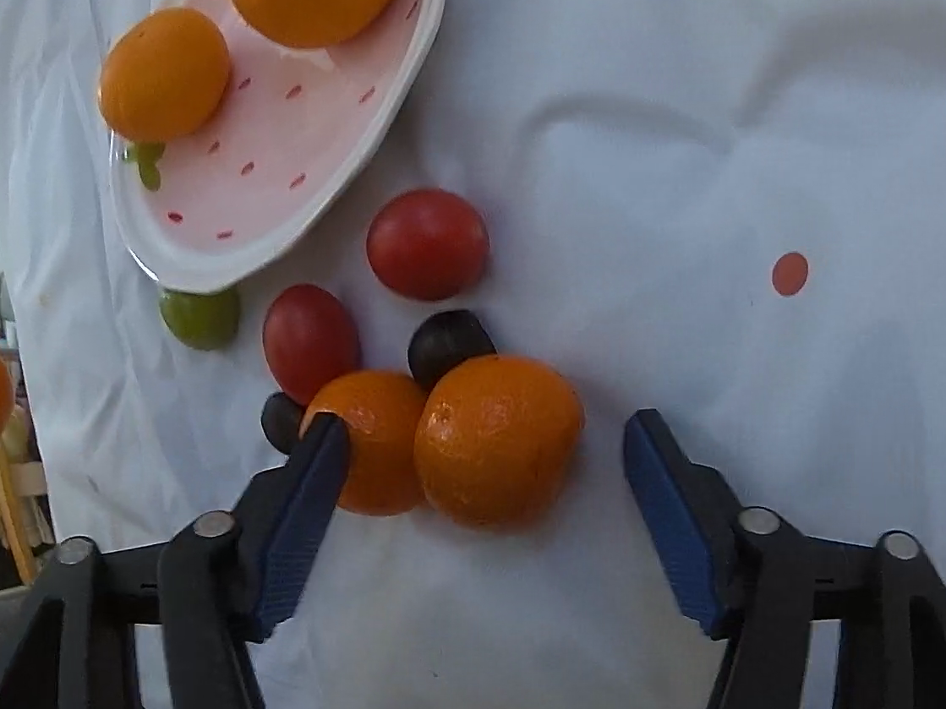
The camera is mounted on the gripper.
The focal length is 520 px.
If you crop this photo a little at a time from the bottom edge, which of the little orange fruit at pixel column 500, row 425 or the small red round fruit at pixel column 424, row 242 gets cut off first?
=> The little orange fruit
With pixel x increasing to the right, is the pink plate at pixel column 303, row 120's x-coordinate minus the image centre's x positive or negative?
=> Negative
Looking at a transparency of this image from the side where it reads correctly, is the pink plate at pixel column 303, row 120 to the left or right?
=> Left
